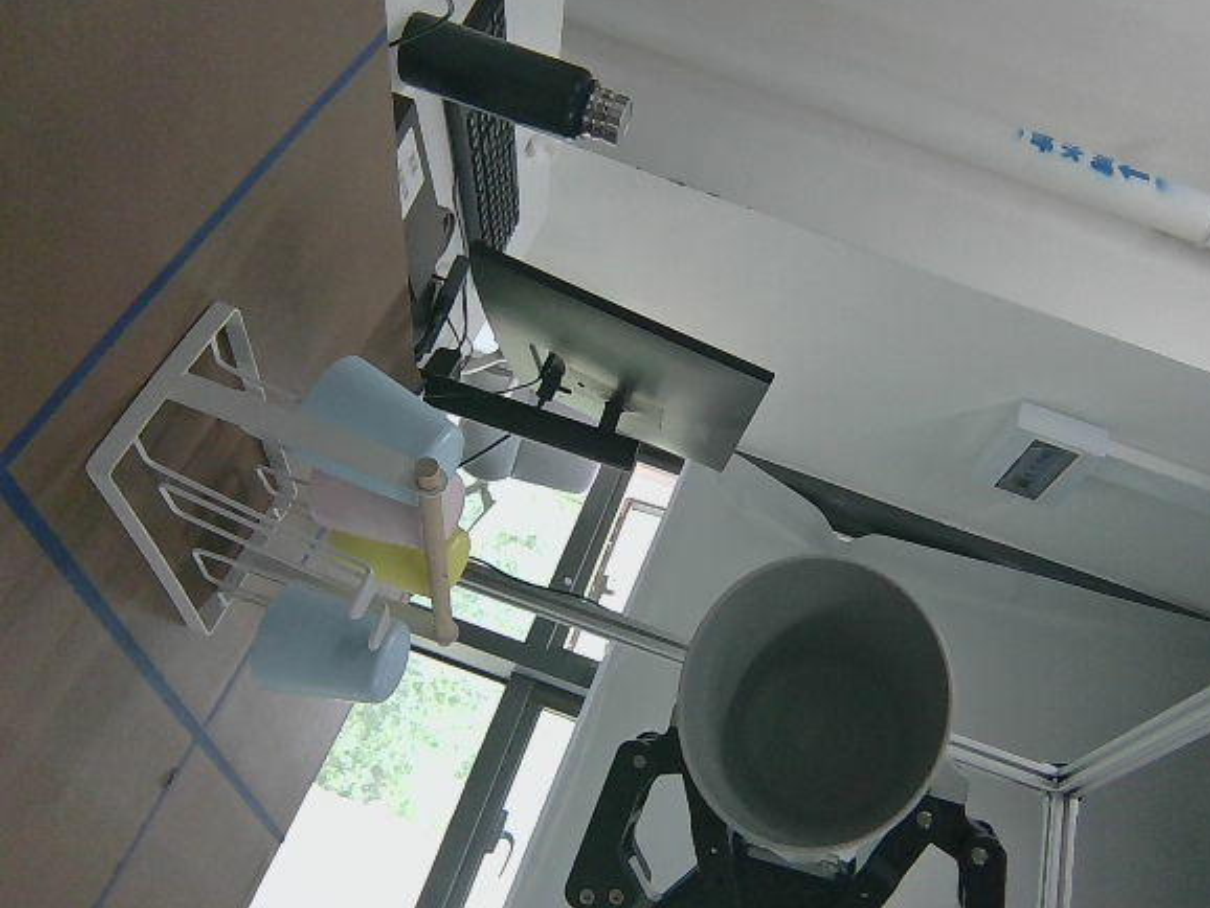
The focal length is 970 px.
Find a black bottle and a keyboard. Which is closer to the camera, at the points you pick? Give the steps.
Black bottle: pixel (467, 65), depth: about 93.1 cm
Keyboard: pixel (482, 137), depth: about 119.3 cm
Comparison: 93.1 < 119.3
Closer to the camera: black bottle
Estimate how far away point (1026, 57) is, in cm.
248.7
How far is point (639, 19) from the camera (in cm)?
237.4
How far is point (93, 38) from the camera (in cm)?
41.8
